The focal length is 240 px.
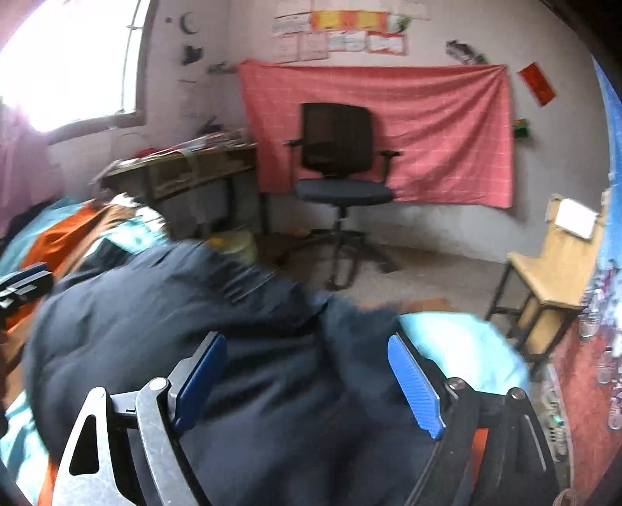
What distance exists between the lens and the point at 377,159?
1.330 meters

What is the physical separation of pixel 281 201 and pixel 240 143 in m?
0.558

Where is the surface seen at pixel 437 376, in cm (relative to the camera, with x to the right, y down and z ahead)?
(4.8, 4.0, 7.3)

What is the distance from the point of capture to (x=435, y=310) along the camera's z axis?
0.332 m

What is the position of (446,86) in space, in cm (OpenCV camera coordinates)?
(90.4, -119.6, 101.0)

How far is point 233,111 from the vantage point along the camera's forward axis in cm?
140.2

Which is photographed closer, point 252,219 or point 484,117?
point 484,117

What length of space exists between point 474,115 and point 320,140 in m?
1.096

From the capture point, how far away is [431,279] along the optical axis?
4.232 ft

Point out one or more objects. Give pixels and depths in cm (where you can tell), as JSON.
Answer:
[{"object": "wooden chair", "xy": [556, 269]}, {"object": "black office chair", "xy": [338, 164], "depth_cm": 132.4}, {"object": "cluttered desk", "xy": [183, 171], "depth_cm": 83.8}, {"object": "green stool", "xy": [237, 243], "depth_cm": 92.9}]

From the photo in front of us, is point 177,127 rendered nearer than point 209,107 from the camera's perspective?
Yes

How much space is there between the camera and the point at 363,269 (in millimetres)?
1388

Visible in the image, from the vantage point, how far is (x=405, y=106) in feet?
3.843

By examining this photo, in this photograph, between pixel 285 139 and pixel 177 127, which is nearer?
pixel 177 127

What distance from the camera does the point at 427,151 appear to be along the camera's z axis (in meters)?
1.283

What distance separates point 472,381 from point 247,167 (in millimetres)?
1516

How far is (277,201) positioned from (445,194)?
1238 millimetres

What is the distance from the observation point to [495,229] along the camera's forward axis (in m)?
1.369
